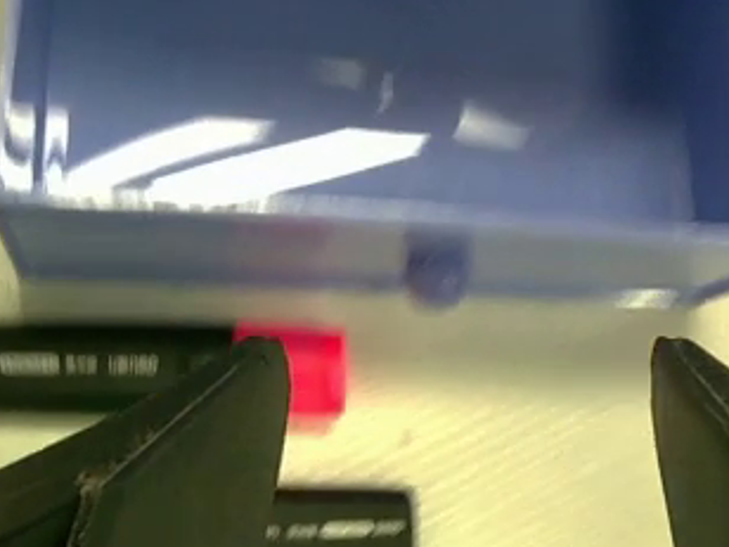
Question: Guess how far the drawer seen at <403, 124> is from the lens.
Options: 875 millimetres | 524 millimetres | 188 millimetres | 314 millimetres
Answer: 314 millimetres

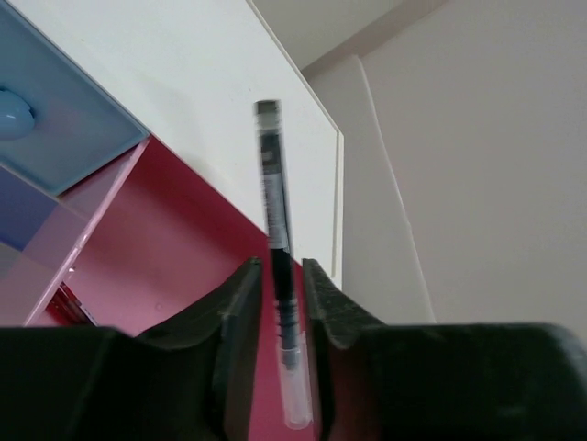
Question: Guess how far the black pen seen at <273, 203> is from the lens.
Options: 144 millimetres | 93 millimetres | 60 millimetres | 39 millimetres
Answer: 144 millimetres

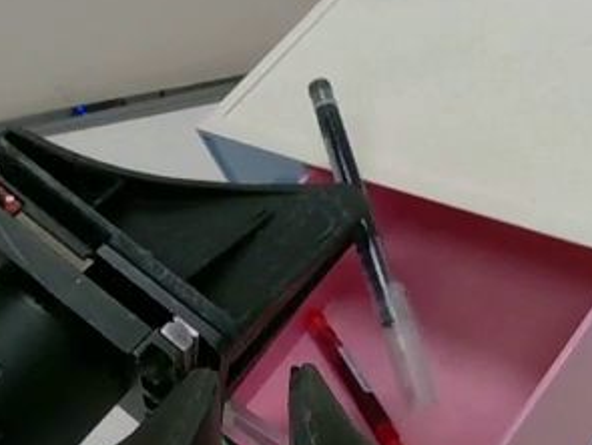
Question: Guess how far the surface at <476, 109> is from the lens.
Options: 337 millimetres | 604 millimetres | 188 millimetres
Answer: 337 millimetres

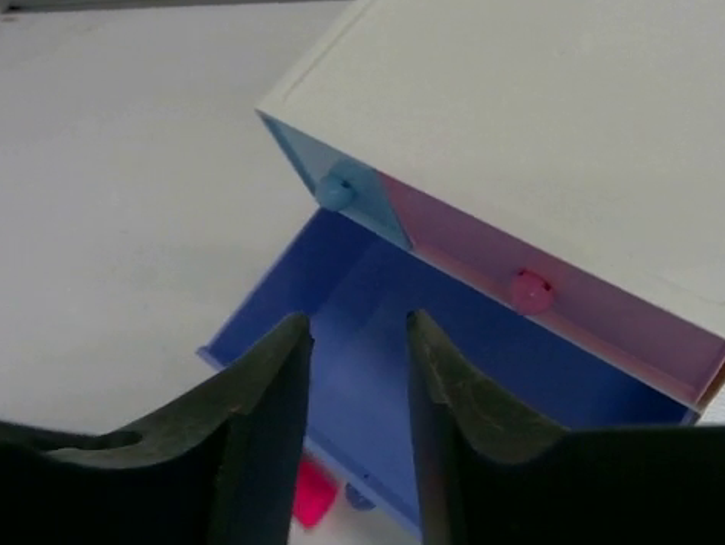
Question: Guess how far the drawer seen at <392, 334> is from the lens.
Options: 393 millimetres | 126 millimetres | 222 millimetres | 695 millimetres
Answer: 393 millimetres

